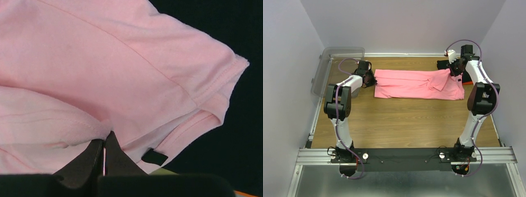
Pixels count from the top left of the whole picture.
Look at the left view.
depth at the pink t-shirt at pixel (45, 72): 19.5 cm
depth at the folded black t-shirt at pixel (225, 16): 20.8 cm
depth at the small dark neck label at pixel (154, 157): 21.2 cm
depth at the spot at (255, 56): 22.3 cm
